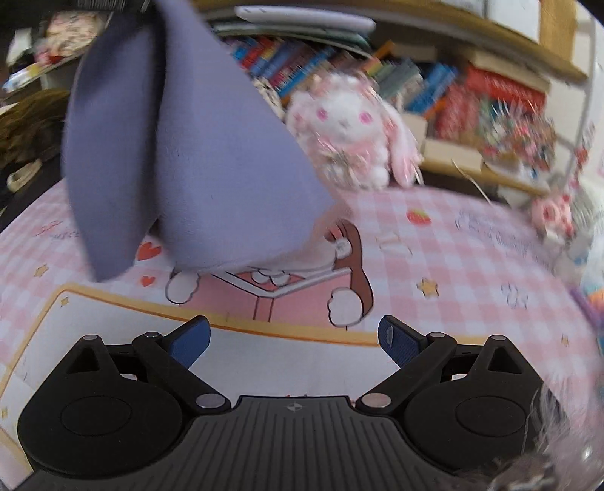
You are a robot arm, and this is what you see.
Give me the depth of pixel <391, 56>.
41.4 cm
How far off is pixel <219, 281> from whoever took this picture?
27.2 cm
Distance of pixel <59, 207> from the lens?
39.1 cm
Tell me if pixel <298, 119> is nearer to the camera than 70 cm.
yes
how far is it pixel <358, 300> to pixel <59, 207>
53.7 cm
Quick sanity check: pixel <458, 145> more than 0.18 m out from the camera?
yes
